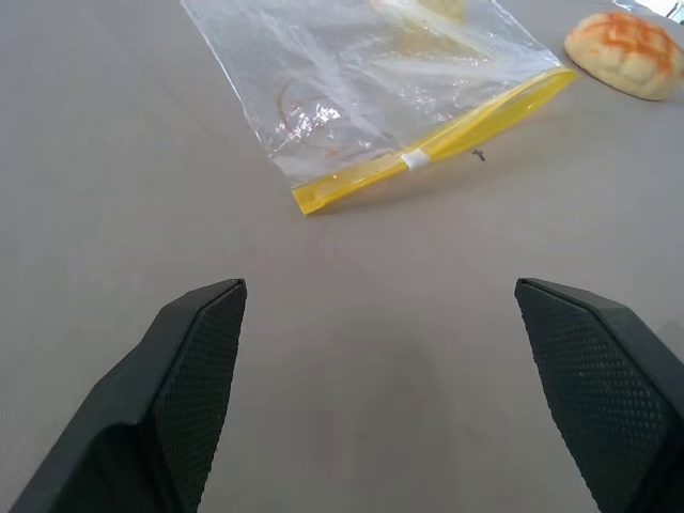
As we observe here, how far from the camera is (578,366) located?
0.076 m

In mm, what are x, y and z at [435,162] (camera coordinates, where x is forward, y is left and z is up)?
(198, -43, 45)

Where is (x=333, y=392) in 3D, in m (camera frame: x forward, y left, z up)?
(0.114, 0.002, -0.036)

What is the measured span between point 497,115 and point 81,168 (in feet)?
0.616

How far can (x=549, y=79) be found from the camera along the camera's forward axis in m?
0.231

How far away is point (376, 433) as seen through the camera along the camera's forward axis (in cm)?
10.7

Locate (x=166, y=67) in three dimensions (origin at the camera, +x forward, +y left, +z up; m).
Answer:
(0.196, 0.083, 0.090)

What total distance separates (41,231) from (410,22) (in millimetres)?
241

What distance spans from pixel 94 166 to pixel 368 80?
0.460ft

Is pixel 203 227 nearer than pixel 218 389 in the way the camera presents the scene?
No

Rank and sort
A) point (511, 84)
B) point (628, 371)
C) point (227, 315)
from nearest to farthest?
1. point (628, 371)
2. point (227, 315)
3. point (511, 84)

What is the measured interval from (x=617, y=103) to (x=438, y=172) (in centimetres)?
20.8

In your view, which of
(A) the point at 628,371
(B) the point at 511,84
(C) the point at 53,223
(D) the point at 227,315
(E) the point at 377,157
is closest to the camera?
(A) the point at 628,371

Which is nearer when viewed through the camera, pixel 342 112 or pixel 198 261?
pixel 198 261

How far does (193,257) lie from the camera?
14.0 centimetres

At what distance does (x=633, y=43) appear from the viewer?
1.025ft

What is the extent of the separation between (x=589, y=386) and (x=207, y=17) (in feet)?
0.790

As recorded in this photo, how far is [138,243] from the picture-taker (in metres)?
0.138

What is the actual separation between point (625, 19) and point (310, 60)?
0.262 meters

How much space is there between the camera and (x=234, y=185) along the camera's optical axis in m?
0.164

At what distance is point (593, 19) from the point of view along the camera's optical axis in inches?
12.78

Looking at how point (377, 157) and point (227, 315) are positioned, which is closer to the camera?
point (227, 315)

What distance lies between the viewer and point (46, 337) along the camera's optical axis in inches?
4.47
